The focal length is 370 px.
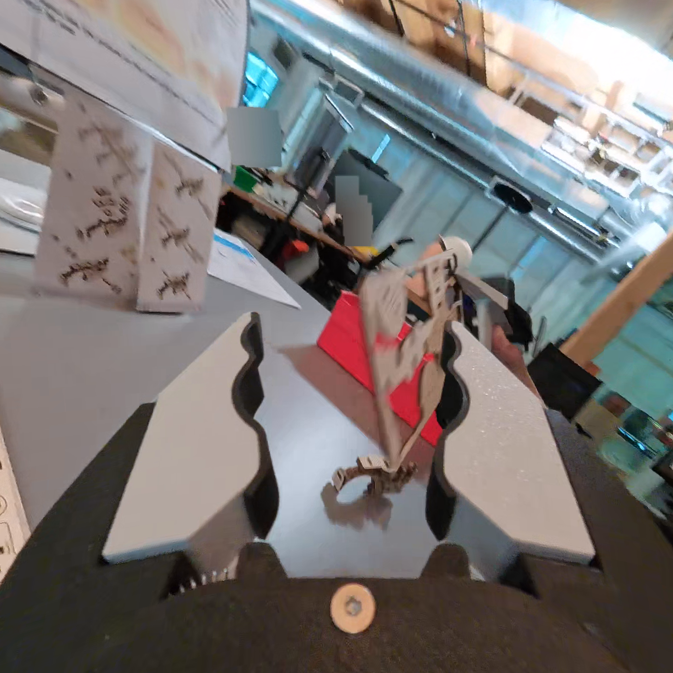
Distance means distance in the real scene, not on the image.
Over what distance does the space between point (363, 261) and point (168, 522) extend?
4.20 metres

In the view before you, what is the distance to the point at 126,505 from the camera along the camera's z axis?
0.224 ft

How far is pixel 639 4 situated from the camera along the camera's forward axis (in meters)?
2.06

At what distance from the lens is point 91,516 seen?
6.7cm

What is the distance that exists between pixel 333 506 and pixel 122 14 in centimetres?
45.1

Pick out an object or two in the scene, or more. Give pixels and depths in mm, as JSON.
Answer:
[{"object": "grey table", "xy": [60, 368], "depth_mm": 276}, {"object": "wooden winged model", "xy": [395, 344], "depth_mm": 186}, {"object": "white patterned box", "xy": [122, 209], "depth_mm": 358}, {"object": "red block", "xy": [347, 334], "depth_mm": 621}]

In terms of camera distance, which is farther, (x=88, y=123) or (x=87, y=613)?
(x=88, y=123)

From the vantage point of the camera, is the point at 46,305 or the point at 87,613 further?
the point at 46,305

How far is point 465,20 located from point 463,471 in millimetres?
5369

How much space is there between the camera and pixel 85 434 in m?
0.24

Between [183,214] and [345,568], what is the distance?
378 mm

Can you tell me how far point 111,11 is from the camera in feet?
1.08

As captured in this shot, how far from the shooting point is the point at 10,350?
10.43 inches

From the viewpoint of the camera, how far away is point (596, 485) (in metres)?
0.07

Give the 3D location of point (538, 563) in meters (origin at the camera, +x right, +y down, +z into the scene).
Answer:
(0.033, 0.037, 0.056)

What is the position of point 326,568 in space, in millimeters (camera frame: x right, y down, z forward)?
(-6, 166, 256)

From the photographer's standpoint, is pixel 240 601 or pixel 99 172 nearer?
pixel 240 601

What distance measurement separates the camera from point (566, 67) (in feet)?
12.52
